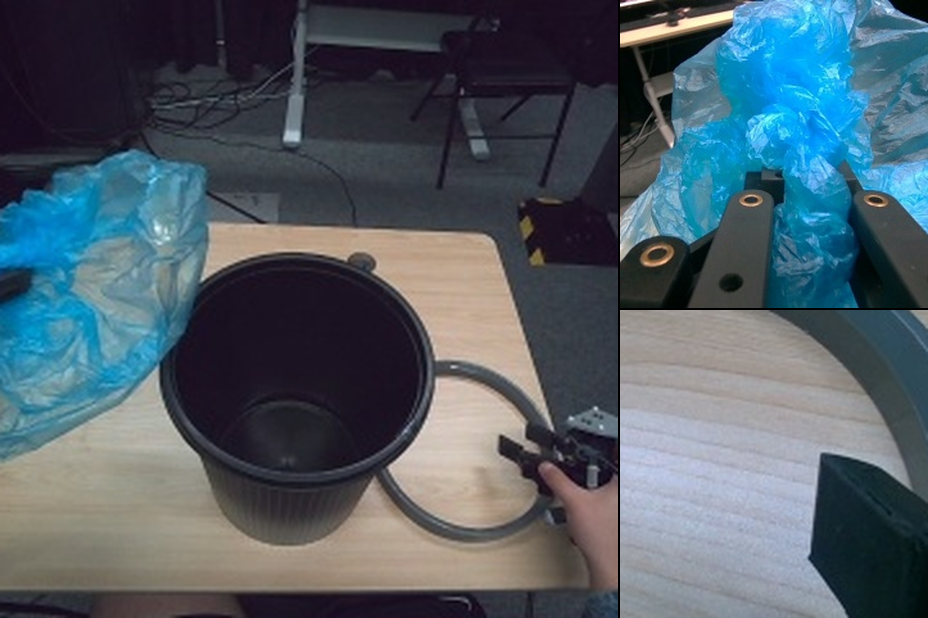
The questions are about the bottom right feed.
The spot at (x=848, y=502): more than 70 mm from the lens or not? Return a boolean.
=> true
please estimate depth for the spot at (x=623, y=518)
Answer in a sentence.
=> The camera sees the spot at (x=623, y=518) at a depth of 140 mm.
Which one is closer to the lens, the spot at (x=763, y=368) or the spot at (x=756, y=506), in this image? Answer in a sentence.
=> The nearer to the camera, of the spot at (x=763, y=368) and the spot at (x=756, y=506), is the spot at (x=756, y=506).
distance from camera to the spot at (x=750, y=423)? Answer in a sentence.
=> Looking through the camera, the spot at (x=750, y=423) is about 160 mm away.
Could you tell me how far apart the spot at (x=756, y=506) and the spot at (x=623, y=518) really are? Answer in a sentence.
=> The estimated distance from the spot at (x=623, y=518) to the spot at (x=756, y=506) is 38 mm.
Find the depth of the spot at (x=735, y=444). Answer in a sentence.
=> The z-distance from the camera to the spot at (x=735, y=444) is 155 mm.
